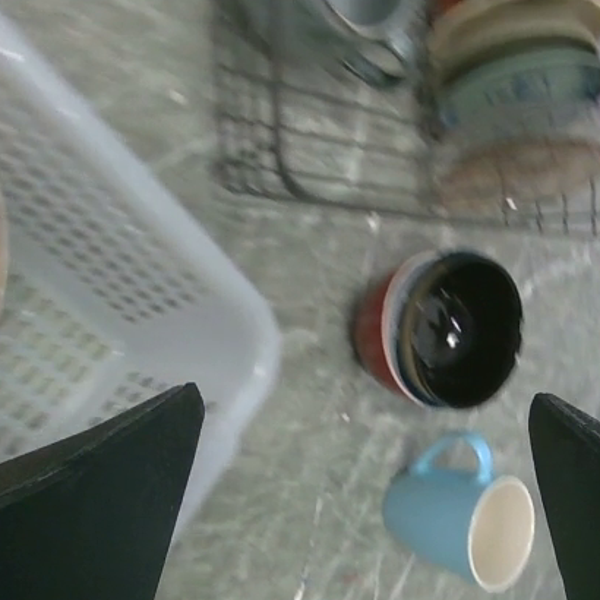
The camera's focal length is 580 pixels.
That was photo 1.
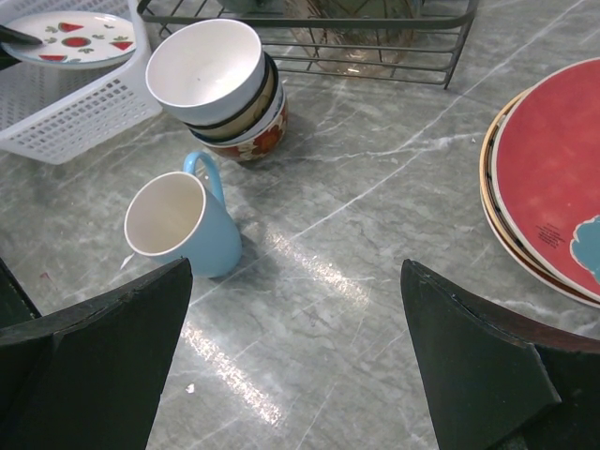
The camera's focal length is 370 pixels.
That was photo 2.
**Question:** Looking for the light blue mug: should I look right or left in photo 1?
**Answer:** right

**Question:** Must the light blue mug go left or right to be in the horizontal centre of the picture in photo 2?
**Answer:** right

